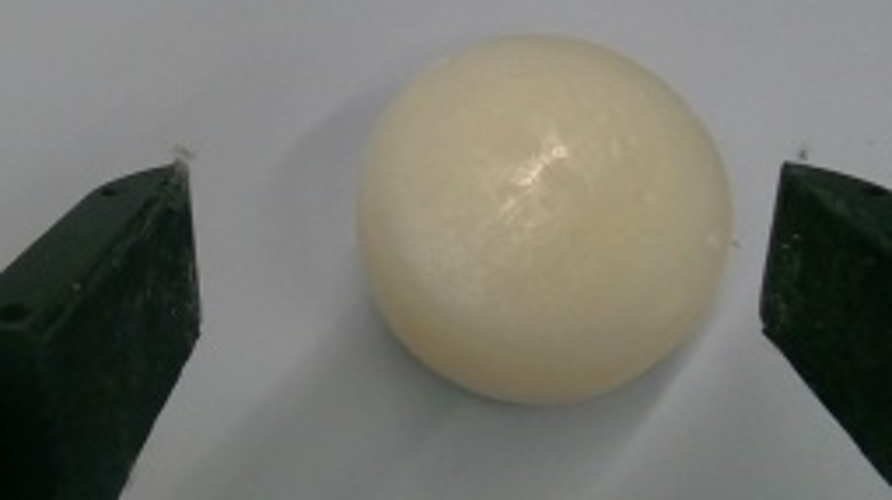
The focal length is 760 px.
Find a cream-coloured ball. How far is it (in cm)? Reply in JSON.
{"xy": [543, 211], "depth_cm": 12.6}
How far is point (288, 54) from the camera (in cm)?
18.3
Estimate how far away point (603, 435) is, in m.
0.142
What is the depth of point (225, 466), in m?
0.138
